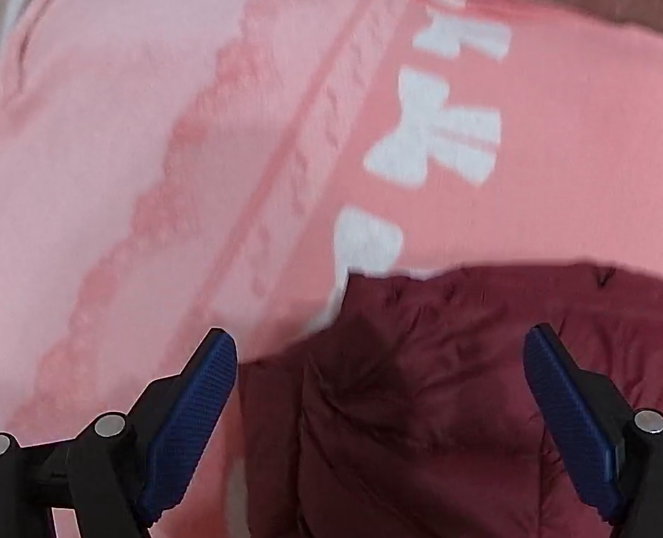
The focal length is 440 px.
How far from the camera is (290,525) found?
0.535 ft

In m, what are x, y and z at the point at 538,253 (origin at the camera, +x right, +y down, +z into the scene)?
(0.126, -0.007, 0.249)

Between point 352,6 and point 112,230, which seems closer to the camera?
point 112,230

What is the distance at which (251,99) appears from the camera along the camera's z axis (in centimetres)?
28.1

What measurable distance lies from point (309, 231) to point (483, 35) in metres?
0.270

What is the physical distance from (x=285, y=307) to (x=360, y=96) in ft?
0.560

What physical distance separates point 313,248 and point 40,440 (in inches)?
7.48

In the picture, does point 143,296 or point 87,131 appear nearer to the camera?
point 143,296

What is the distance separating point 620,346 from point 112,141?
0.336m

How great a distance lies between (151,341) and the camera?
0.218m

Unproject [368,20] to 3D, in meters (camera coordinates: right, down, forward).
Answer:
(0.029, -0.218, 0.344)

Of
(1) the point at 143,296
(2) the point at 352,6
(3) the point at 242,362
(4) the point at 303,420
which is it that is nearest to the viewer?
(4) the point at 303,420

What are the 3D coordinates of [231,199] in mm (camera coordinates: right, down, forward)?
(-61, -41, 262)

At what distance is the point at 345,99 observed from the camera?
30.1 cm

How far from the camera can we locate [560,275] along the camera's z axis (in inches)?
8.48

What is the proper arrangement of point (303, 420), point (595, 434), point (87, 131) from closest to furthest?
1. point (595, 434)
2. point (303, 420)
3. point (87, 131)

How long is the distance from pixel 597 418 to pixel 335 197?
214 mm

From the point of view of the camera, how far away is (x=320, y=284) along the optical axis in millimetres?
235

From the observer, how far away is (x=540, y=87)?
12.65 inches

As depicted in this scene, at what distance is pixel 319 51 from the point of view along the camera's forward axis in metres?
0.308

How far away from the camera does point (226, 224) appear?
0.255 m

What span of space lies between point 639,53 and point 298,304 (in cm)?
41.9
